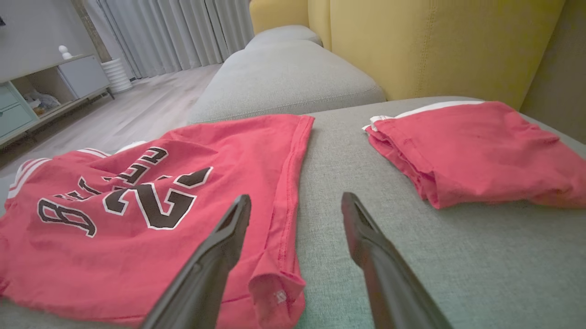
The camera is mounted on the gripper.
point 268,145 depth - 28.0 centimeters
distance between point 418,124 and point 499,75 - 42.6 centimeters
point 235,175 camera range - 23.2 centimeters
